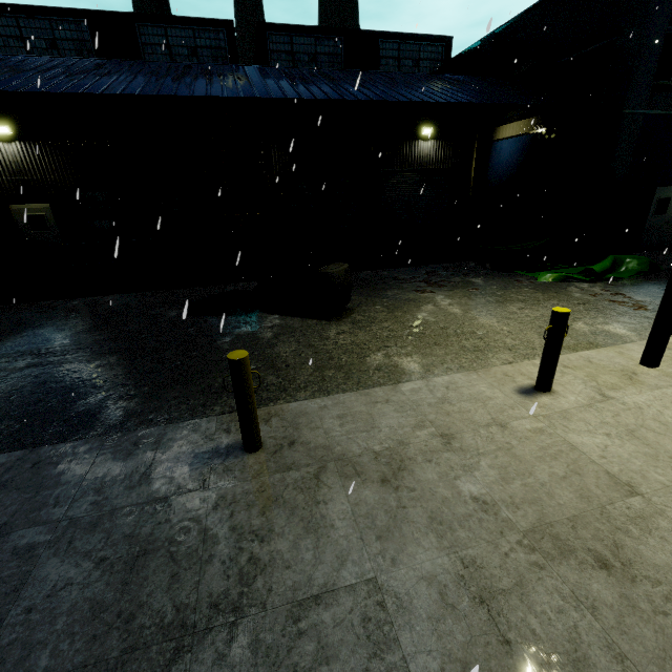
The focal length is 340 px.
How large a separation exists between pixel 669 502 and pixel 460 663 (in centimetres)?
250

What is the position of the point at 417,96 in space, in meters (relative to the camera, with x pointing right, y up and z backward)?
(2.95, 8.69, -12.16)

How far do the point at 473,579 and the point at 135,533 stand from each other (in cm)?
280

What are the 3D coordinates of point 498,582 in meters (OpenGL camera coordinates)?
(1.19, -1.81, -2.47)

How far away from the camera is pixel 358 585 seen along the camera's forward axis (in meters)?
2.48

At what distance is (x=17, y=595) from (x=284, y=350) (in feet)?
15.3

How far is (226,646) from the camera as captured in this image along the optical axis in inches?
85.7

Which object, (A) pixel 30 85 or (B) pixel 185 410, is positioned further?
(A) pixel 30 85

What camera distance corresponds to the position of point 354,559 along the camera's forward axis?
2664 millimetres

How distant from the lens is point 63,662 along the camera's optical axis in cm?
213

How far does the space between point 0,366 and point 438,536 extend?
8.19 metres

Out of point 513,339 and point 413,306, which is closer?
point 513,339

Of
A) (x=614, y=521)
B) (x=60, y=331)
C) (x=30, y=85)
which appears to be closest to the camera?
(x=614, y=521)

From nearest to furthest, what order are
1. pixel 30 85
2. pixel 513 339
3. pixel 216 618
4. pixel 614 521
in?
pixel 216 618 < pixel 614 521 < pixel 513 339 < pixel 30 85

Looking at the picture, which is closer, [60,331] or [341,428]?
[341,428]

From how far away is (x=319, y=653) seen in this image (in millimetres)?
2125

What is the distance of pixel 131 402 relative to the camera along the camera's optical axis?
202 inches

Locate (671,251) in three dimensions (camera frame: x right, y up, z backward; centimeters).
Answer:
(1445, 364, -1448)

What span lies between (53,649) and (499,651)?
2.87 m

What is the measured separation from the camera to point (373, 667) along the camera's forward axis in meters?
2.05

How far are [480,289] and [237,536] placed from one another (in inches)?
373

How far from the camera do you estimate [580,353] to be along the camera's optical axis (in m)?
5.76

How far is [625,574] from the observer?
248 centimetres
